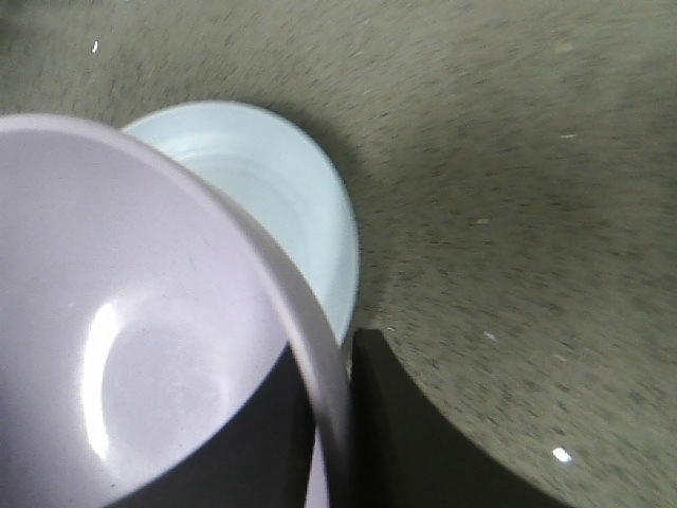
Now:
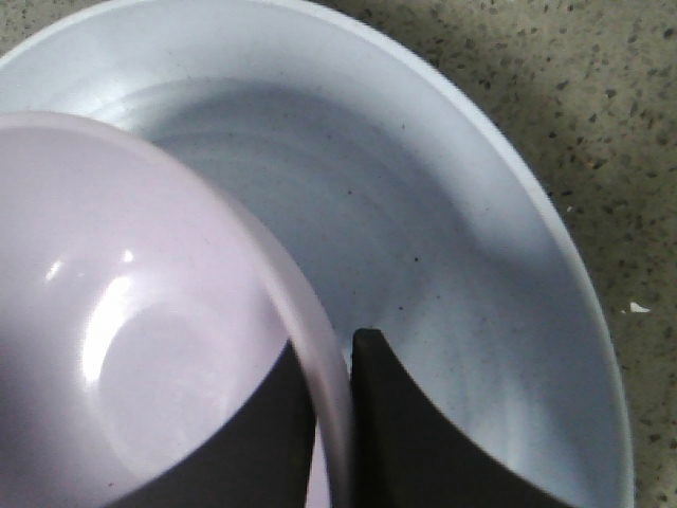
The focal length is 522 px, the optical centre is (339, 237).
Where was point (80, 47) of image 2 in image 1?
[155, 120]
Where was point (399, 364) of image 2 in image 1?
on the gripper
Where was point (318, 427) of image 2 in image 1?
on the gripper
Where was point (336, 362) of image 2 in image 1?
on the gripper
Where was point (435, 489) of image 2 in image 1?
on the gripper
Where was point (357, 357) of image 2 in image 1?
on the gripper
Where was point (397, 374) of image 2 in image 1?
on the gripper
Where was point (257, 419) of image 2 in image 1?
on the gripper
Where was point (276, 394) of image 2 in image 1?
on the gripper
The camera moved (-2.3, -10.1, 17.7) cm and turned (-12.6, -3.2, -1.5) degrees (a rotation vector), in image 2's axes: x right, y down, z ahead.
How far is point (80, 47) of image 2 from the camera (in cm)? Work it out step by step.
Match in image 1: (155, 120)
Lens distortion: small
Corrected for the turn = (155, 120) rotated by (12.6, 3.2, 1.5) degrees = (179, -10)
Parallax in x = 179 − 80 = 99 px
Pixels from centre = 179 − 339 = -160 px
Depth = (focal length × move right − pixels from centre × move ahead) ÷ parallax = (522 × (-2.3) − (-160) × 17.7) ÷ 99 = (-1200.6 − (-2832)) ÷ 99 = 1631.4 ÷ 99 = 16.5 cm
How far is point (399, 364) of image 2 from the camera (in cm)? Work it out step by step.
Match in image 1: it moves with the camera, so can't triangulate
Depth by eye ≈ 9.9 cm
